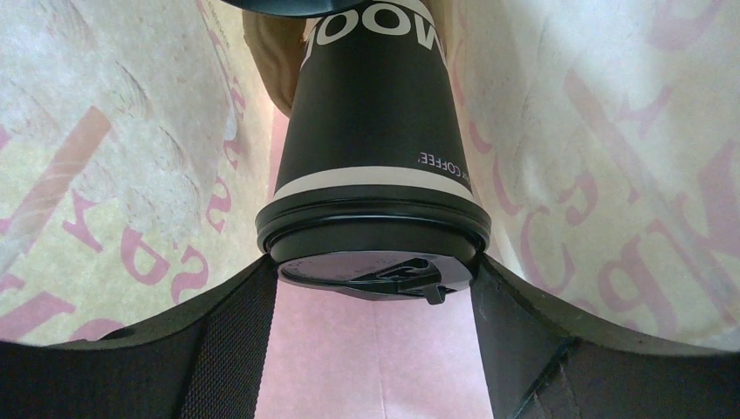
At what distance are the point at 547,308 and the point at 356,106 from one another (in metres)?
0.087

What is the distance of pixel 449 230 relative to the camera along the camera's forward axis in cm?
11.8

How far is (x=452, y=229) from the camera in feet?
0.390

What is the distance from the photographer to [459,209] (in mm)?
118

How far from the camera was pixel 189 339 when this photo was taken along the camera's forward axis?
0.073 m

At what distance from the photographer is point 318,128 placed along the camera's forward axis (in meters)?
0.132

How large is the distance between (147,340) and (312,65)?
123 mm

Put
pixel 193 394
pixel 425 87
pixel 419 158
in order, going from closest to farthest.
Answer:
pixel 193 394 → pixel 419 158 → pixel 425 87

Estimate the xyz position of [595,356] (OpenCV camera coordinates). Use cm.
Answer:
(3.6, 2.4, 6.1)

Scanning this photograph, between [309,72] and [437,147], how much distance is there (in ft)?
0.215

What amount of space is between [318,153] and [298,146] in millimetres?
12

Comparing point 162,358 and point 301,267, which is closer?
point 162,358

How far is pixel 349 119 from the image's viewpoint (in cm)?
12.9

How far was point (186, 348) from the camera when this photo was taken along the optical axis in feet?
0.234

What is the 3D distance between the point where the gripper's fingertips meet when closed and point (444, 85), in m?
0.076

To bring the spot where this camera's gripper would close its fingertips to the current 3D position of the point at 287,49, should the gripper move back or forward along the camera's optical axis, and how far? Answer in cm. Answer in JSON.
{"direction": "forward", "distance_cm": 5.1}

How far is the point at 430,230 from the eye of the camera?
11.5cm

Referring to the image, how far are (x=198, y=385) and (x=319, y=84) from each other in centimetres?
11.0

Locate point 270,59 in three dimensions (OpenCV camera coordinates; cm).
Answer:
(-5.7, -8.1, 20.2)

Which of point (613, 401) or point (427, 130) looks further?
point (427, 130)

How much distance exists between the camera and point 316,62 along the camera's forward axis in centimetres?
15.4

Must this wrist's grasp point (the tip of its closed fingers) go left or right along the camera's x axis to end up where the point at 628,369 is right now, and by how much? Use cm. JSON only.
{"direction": "right", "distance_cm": 3.6}

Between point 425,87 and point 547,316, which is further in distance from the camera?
point 425,87

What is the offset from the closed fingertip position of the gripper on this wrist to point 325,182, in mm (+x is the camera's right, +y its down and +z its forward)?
(-16, -27, -34)

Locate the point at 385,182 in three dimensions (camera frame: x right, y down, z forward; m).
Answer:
(0.003, -0.008, 0.113)

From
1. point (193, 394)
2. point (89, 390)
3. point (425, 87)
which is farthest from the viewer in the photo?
point (425, 87)

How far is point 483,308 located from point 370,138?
2.64 inches
